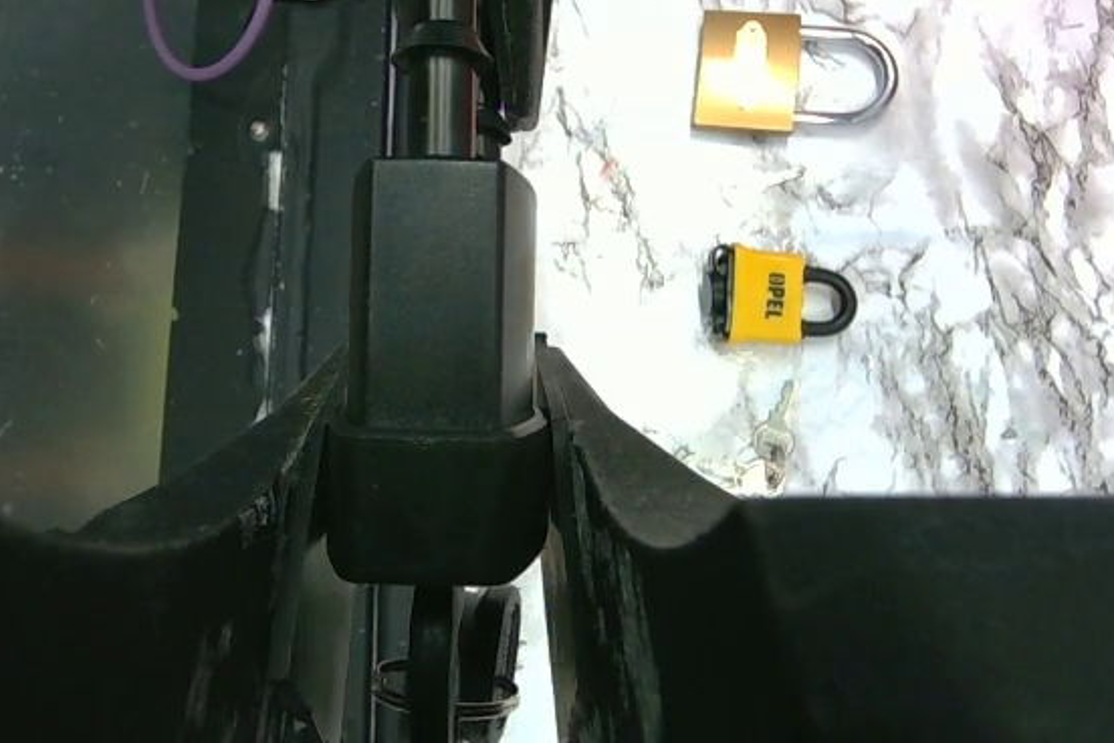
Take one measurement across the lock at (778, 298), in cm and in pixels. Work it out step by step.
Physical span: about 4.2 cm
Endpoints: (778, 253), (778, 342)
Apparent span = 342 - 253 = 89 px
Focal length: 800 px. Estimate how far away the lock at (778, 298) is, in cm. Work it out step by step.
Depth = focal length * physical span / apparent span = 800 * 4.2 / 89 = 37.8 cm
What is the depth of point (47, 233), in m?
0.49
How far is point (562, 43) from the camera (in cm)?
45.2
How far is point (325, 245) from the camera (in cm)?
45.3
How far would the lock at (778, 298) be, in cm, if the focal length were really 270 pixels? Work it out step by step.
Depth = focal length * physical span / apparent span = 270 * 4.2 / 89 = 12.7 cm
